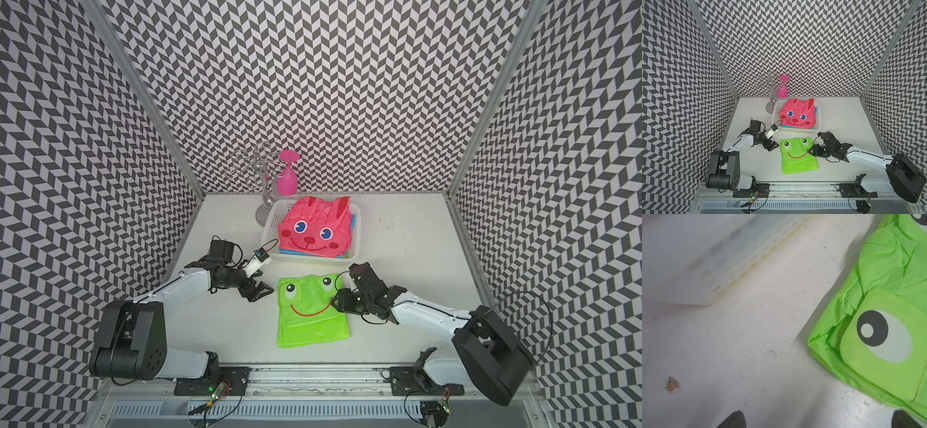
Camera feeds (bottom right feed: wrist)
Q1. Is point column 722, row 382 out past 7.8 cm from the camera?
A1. yes

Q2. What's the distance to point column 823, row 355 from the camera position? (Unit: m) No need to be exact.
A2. 0.13

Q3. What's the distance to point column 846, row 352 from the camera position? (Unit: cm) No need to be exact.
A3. 13

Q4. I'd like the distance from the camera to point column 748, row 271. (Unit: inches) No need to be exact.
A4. 6

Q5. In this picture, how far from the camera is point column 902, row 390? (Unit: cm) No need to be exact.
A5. 12

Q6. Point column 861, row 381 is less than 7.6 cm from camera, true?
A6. no

